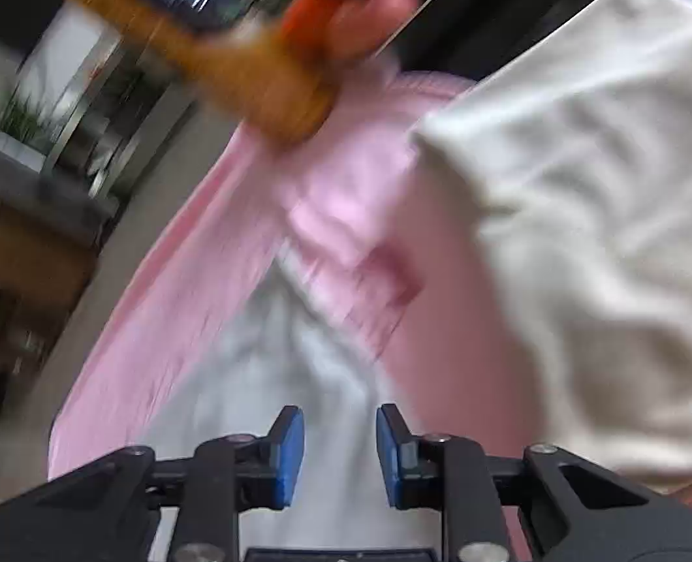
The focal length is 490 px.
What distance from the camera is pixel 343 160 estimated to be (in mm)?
357

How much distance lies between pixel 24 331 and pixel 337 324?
251.9cm

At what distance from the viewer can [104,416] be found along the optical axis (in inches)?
18.71

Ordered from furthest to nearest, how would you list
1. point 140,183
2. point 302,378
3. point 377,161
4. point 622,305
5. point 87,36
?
point 140,183 → point 87,36 → point 377,161 → point 302,378 → point 622,305

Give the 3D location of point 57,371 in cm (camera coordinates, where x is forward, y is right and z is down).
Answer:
(205.0, -140.5, 42.6)

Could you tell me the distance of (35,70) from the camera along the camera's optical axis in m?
1.77

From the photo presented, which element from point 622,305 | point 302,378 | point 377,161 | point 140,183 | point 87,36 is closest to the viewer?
point 622,305

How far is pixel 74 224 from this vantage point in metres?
2.10

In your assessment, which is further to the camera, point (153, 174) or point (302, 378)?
point (153, 174)

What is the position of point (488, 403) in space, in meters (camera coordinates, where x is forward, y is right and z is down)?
(0.197, 0.061, 0.051)

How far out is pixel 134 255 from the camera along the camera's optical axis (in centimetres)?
179.7

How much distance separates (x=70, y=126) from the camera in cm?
184.2

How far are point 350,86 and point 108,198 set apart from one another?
2108 mm

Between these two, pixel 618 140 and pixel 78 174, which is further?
pixel 78 174

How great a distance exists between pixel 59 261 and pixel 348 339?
221.0 cm

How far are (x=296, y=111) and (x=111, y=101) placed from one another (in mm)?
1998

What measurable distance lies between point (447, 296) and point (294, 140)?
0.23 meters

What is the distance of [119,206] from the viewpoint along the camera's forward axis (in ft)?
7.09

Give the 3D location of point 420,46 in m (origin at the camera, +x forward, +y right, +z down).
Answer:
(0.325, 0.054, -0.172)

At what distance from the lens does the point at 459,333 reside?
0.22 m

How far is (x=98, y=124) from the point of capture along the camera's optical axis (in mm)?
1974

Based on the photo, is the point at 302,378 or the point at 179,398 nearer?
the point at 302,378

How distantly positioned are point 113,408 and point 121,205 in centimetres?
199.4
